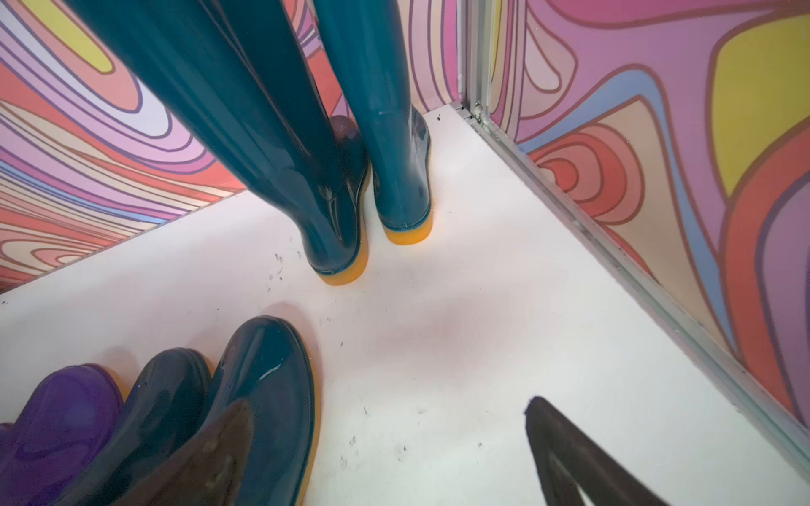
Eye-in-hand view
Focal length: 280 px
How far past the fingertips, in the pointing direction, is the boot at pixel [358, 25] in centimeters? Roughly is fine.
12
For alignment with the boot at pixel [358, 25], how much vertical motion in the tool frame does the gripper need in centimeters? Roughly is fine.
12 up
Compute the lateral displacement of the boot at pixel [358, 25] from the center of the fingertips. Give it in centimeters. Roughly is fine.
2 left
